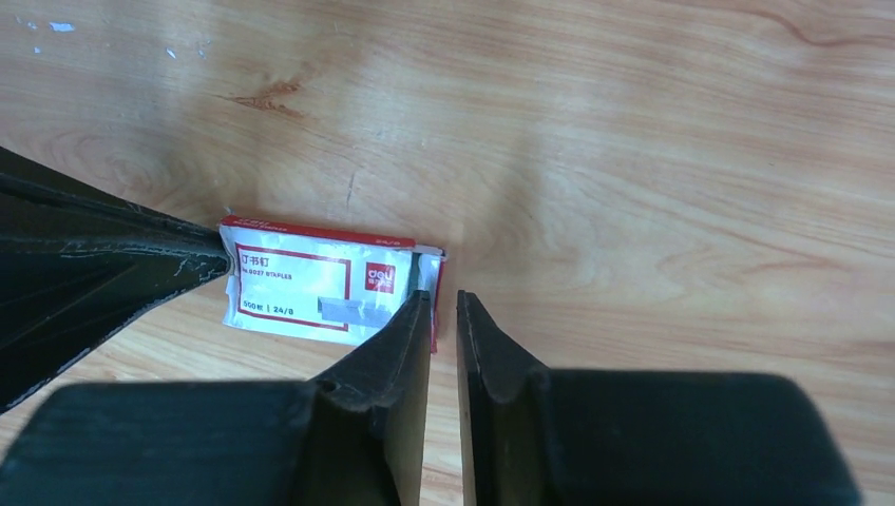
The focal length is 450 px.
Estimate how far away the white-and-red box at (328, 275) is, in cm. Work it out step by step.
Actual span ≈ 4.0 cm
Edge pixels: (320, 339), (335, 230)
Apparent span = √((335 − 320)² + (339 − 230)²) = 110 px
Distance = focal length × actual span / apparent span = 450 × 4.0 / 110 = 16.4 cm
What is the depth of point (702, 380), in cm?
3.3
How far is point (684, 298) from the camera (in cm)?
15.3
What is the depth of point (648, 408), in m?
0.032
